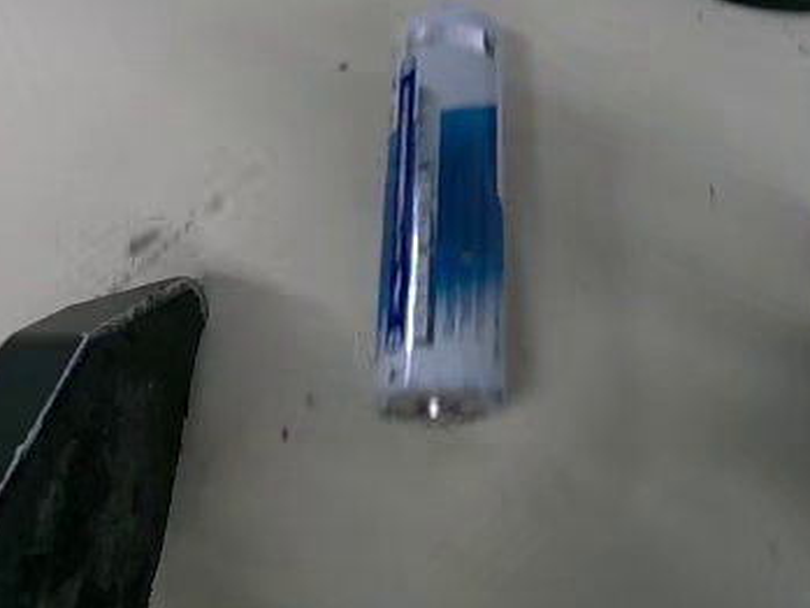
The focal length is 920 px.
The span of the battery from edge to edge is 1.3 cm.
From the lens, the battery is about 9.6 cm away.
